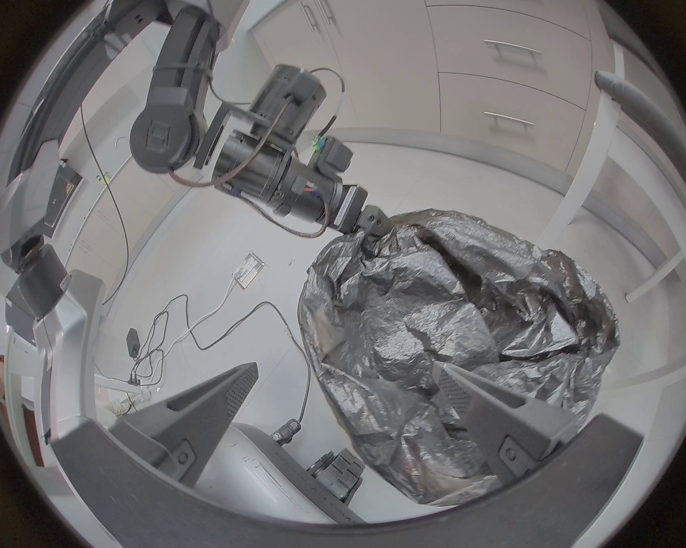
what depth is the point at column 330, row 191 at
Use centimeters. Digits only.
17.9
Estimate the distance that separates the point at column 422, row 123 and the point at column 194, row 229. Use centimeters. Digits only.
138.5
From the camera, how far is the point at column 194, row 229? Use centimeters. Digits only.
100.2
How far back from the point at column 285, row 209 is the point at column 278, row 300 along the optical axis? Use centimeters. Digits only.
34.4
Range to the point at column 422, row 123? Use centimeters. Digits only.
53.6
